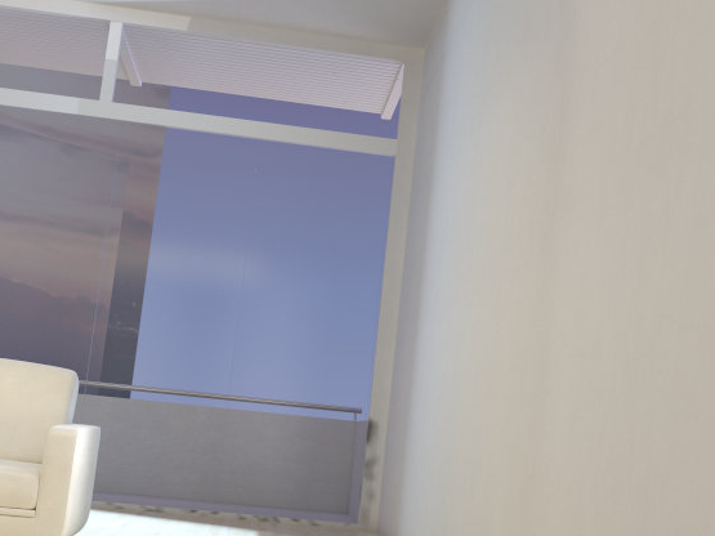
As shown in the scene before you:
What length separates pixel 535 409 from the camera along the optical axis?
3.82 metres

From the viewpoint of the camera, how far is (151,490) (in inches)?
317

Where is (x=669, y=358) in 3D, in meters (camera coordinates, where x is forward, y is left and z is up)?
(2.59, -0.72, -0.21)

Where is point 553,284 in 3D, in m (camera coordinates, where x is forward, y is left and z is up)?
(3.78, -0.65, -0.05)

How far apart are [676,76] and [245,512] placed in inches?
235

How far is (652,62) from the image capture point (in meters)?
2.98

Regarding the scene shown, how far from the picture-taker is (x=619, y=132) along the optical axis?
3213mm

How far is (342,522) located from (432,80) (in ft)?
10.4

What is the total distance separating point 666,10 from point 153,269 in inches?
231

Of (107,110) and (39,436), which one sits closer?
(39,436)

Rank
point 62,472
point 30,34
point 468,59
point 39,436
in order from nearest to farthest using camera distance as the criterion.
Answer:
point 62,472 < point 39,436 < point 468,59 < point 30,34

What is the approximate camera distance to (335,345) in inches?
327

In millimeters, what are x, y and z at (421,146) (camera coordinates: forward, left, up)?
(8058, -457, 859)

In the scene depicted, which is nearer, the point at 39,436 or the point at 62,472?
the point at 62,472

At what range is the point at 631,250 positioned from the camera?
297cm

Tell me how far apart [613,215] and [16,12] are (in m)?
6.56

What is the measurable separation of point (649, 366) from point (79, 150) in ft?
20.8

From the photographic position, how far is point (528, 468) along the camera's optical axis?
3816 millimetres

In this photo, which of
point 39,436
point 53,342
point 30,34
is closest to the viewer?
point 39,436

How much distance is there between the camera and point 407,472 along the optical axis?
682 centimetres

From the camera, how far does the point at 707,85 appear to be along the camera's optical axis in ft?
8.37

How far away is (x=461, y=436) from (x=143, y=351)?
3.64m

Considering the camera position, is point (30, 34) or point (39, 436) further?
point (30, 34)
